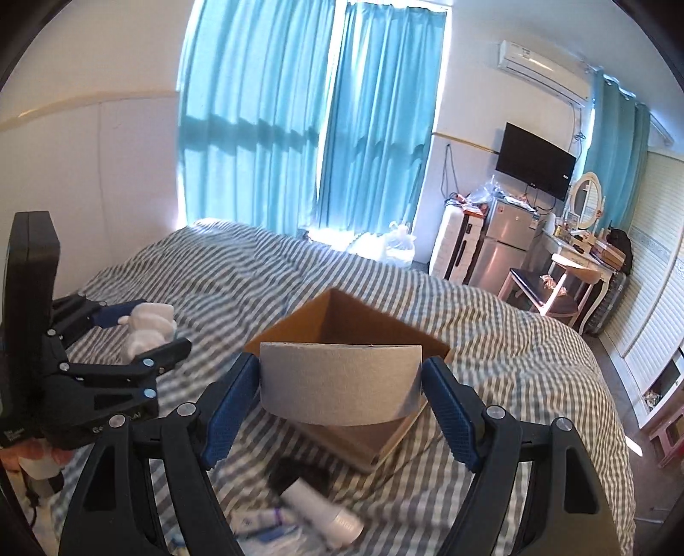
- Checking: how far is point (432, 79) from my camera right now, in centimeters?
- The depth is 162.3 centimeters.
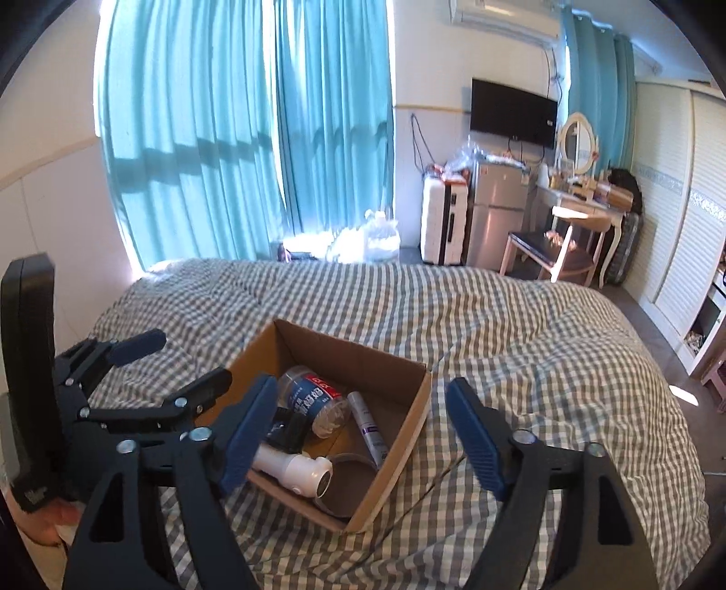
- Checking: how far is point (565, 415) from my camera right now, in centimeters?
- The depth is 28.0 centimeters.
